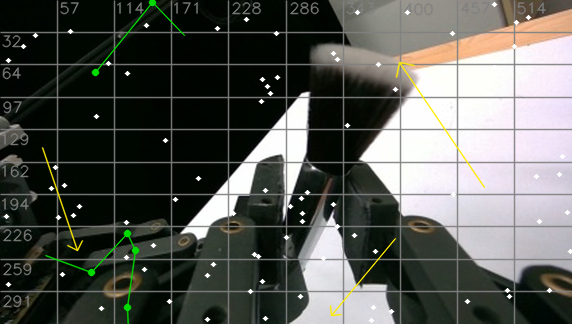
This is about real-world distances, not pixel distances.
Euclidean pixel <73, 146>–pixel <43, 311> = 108 cm
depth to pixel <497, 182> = 23 cm
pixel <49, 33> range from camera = 94 cm
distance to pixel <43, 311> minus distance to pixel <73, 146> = -88 cm
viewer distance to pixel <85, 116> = 100 cm
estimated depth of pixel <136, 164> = 111 cm
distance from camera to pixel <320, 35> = 151 cm
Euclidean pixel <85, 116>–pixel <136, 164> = 23 cm
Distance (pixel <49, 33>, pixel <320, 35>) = 112 cm
